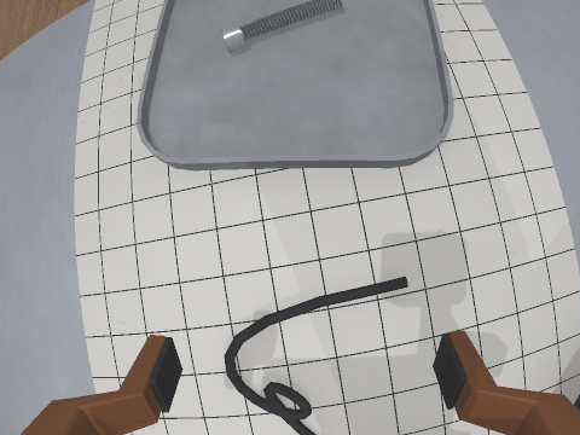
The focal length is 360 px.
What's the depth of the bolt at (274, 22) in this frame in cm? The camera is 20.5 centimeters from the bolt at (274, 22).
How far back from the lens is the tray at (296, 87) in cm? It's 20.8 centimeters away.
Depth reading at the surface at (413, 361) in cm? Around 17.5 centimeters.
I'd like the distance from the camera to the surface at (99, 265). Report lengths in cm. Maybe 20.5 centimeters.
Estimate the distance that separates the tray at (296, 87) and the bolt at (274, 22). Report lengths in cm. Approximately 4.8 centimeters.
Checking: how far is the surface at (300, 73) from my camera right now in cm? Around 20.9 centimeters.
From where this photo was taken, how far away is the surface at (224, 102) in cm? The depth is 21.1 centimeters.
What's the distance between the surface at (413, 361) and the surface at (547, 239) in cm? 11.0 centimeters or so.
